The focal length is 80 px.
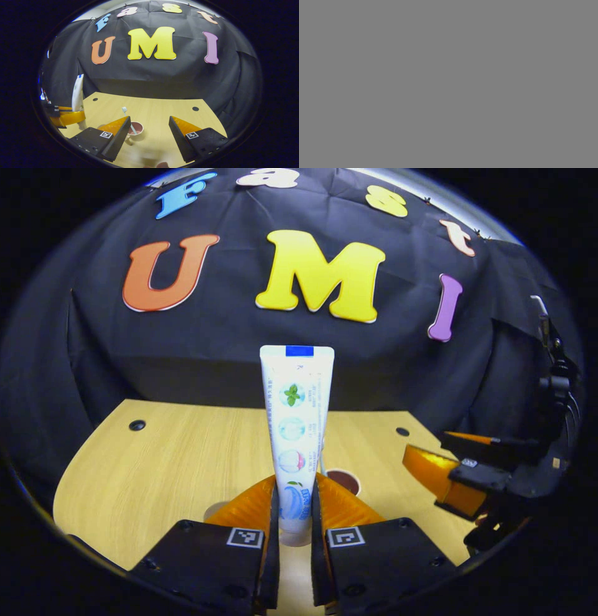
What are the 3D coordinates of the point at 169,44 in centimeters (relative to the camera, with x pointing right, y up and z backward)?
(13.2, 32.3, -42.6)

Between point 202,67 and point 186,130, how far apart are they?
0.53 m

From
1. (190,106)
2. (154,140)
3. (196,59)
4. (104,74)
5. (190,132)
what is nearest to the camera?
(190,132)

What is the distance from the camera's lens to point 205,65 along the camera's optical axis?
1.382 ft

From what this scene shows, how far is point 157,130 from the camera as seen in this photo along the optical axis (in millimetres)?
318

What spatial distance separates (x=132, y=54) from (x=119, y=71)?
0.611 ft

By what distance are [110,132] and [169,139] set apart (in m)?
0.31

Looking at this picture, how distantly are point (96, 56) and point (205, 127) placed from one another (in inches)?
42.86

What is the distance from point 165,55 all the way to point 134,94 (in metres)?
0.44

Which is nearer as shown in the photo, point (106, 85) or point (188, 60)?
point (188, 60)

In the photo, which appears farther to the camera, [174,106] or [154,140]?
[174,106]

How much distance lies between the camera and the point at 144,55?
48.7 centimetres

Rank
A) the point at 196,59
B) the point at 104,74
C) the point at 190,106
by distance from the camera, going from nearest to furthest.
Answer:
the point at 196,59 → the point at 190,106 → the point at 104,74

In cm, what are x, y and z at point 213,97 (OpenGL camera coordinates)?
(61.3, -12.9, -52.0)

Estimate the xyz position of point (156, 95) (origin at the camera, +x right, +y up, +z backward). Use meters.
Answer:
(0.057, -0.093, -0.613)

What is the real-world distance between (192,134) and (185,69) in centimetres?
49.1

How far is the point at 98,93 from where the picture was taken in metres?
0.65

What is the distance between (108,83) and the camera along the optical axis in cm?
62.3

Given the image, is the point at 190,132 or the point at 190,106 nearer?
the point at 190,132

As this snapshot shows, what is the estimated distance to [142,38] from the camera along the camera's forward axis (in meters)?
0.44

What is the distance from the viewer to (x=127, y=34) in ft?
1.47

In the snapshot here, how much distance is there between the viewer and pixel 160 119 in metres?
0.39

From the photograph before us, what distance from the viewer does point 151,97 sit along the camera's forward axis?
629mm
